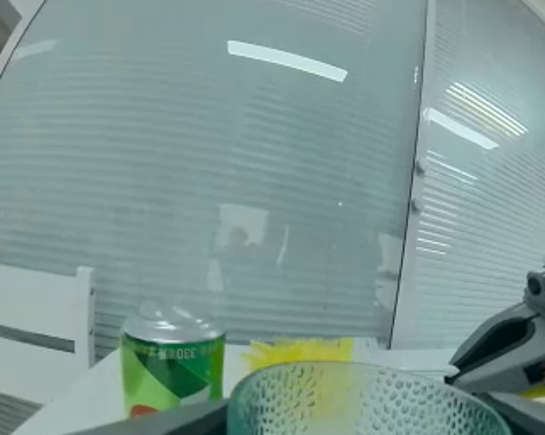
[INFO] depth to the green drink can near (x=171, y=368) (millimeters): 125
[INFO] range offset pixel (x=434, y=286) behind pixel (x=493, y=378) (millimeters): 407
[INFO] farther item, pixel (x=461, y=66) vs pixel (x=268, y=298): pixel (x=461, y=66)
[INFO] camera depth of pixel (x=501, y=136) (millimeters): 604
